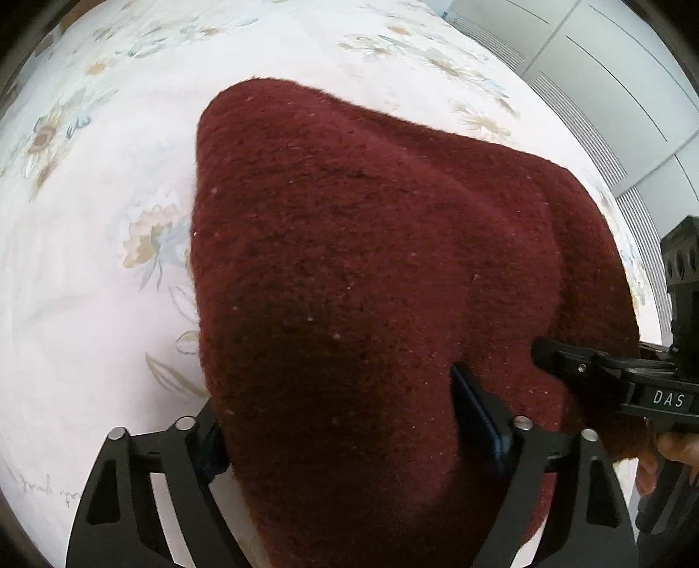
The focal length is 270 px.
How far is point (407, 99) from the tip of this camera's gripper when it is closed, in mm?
242

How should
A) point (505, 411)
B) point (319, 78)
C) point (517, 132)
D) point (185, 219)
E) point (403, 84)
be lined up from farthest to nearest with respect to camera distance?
point (517, 132) > point (403, 84) > point (319, 78) > point (185, 219) > point (505, 411)

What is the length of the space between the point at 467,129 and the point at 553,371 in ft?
0.760

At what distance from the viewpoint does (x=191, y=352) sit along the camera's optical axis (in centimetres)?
10.4

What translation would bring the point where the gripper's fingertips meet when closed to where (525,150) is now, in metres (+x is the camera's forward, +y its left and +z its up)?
(0.108, -0.208, 0.206)

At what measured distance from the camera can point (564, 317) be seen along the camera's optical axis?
0.380 ft

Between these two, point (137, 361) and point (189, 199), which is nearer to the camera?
point (137, 361)

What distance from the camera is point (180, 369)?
100 millimetres

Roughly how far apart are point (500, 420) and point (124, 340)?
0.160 meters

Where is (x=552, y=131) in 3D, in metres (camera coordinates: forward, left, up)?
(0.324, -0.371, 0.301)

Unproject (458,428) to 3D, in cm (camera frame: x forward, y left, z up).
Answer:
(7.9, -3.6, -4.6)

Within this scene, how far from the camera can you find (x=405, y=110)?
19.8cm

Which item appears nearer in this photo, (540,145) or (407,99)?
(407,99)

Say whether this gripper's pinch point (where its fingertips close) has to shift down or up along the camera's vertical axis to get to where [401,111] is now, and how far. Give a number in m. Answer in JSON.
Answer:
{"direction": "up", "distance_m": 0.198}

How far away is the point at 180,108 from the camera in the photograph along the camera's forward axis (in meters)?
0.141

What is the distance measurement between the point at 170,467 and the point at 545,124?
0.608 metres

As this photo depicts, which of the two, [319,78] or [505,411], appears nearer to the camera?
[505,411]

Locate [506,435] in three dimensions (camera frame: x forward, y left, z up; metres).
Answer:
(0.058, -0.043, -0.039)

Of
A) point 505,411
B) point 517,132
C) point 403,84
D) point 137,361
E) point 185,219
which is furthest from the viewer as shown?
point 517,132

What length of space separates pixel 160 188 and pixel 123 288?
62 mm

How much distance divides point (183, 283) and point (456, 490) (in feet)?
0.474

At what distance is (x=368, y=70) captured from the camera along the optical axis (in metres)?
0.214

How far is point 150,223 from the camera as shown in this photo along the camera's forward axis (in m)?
0.113

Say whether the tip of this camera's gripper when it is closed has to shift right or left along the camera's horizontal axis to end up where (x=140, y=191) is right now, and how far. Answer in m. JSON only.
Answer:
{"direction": "left", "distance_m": 0.128}

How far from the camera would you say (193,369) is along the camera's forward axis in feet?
0.335

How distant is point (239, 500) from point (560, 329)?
0.608ft

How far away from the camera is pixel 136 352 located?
3.76 inches
